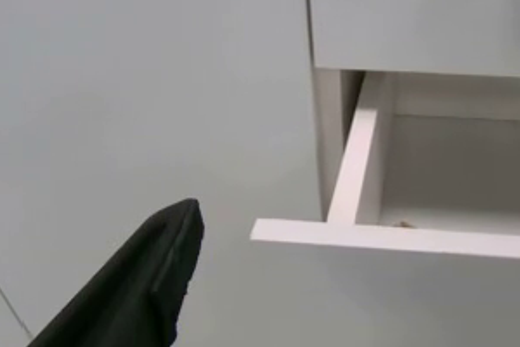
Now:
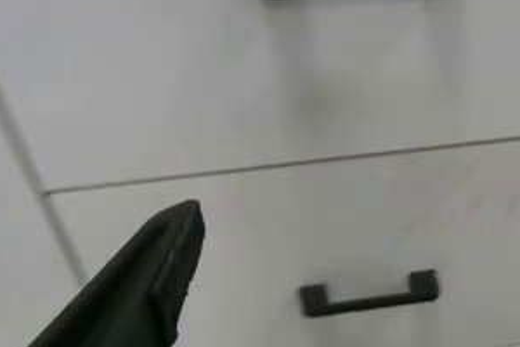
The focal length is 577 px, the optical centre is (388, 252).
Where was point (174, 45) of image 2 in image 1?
out of view
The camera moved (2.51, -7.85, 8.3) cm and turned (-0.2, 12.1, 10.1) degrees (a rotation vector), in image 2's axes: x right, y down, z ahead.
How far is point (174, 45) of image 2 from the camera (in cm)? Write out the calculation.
In image 1: out of view, so can't triangulate
Depth by eye: about 28.9 cm
